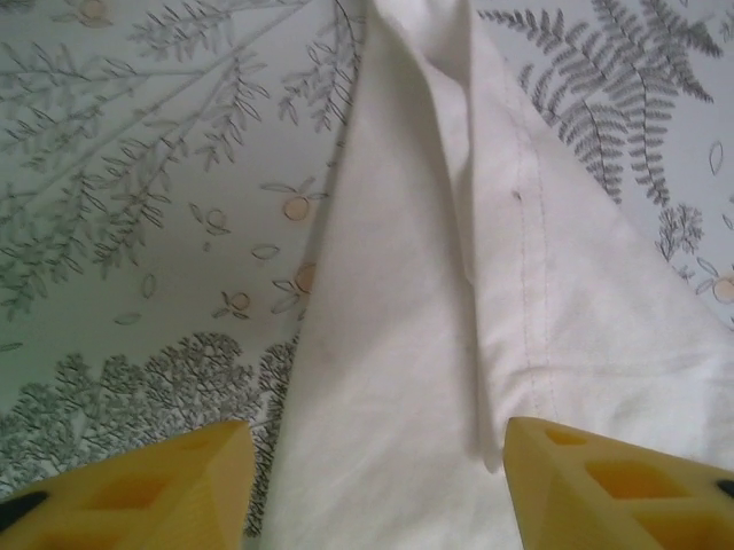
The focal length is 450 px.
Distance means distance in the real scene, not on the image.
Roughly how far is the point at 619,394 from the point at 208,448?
0.14 metres

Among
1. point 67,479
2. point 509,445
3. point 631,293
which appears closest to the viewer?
point 67,479

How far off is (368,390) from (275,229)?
0.06m

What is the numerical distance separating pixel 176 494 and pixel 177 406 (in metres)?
0.09

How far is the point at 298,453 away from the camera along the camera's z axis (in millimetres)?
144

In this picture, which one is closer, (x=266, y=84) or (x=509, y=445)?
(x=509, y=445)

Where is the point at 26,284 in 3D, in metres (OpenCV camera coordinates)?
(-0.109, 0.003, 0.140)

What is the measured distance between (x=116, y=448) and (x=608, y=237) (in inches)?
7.06

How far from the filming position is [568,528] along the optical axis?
66 mm

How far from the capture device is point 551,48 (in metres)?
0.16

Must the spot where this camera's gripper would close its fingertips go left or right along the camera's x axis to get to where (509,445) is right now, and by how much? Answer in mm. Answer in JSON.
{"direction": "right", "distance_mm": 27}

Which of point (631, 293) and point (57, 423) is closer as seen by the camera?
point (57, 423)

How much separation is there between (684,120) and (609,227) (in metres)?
0.05

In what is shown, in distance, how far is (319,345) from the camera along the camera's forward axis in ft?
0.48

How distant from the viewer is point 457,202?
5.99 inches

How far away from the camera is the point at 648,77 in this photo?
16.6 centimetres

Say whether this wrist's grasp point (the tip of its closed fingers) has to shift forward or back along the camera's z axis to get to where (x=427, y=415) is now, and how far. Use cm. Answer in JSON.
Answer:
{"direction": "forward", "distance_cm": 5.5}

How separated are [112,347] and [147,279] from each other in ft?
0.08

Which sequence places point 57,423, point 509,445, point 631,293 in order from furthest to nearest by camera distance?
1. point 631,293
2. point 57,423
3. point 509,445

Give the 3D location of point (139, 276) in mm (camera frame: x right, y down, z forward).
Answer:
(-75, 0, 144)

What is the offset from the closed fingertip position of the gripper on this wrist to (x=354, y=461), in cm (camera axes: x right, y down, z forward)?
(-0.7, 2.6, 5.1)

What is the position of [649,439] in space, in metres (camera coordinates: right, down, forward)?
(0.097, 0.057, 0.154)

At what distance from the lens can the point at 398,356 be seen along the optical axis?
149mm

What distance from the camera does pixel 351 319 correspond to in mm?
149

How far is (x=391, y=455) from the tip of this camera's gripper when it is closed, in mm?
58

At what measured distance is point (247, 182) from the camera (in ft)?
0.49

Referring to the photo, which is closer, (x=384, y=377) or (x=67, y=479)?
(x=67, y=479)
